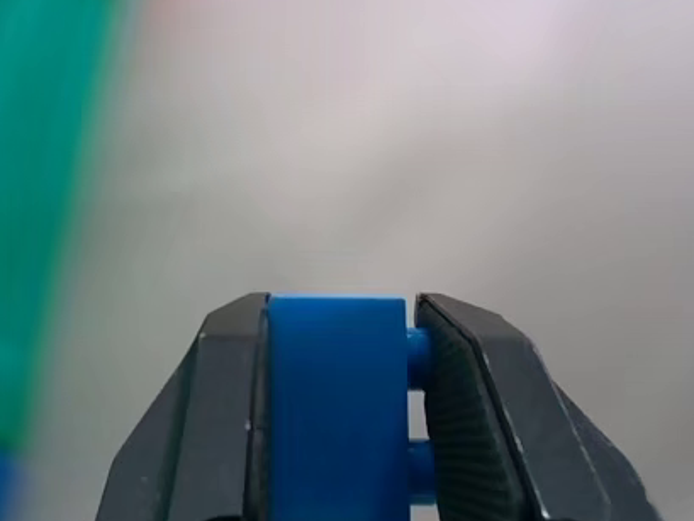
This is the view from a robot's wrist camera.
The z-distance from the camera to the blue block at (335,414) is 8.7 centimetres.
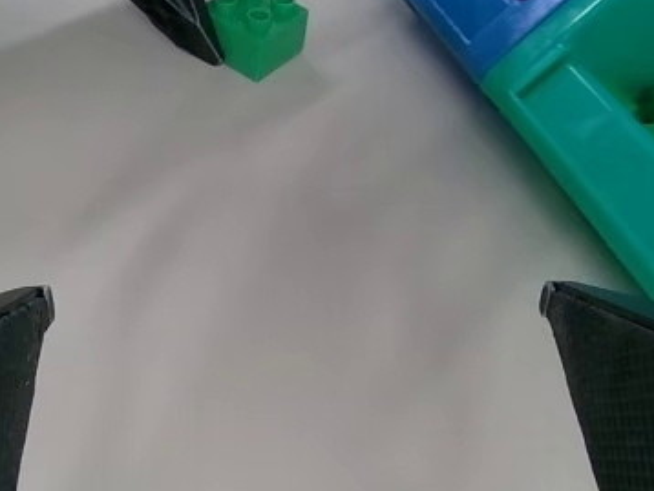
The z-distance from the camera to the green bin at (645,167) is 22.0 centimetres.
